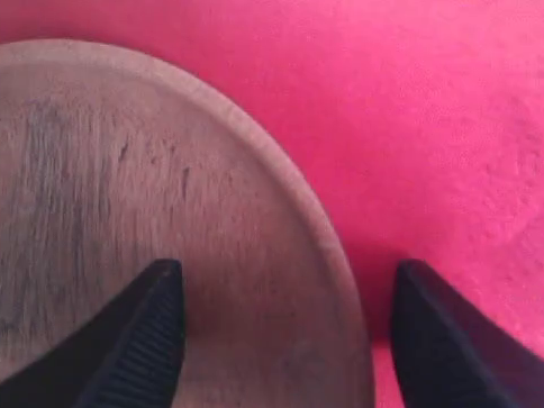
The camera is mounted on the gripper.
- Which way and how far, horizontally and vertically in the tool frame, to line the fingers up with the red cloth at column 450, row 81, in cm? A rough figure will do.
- 3 centimeters to the right, 5 centimeters up
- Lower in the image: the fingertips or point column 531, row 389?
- point column 531, row 389
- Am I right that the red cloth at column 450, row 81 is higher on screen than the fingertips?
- yes
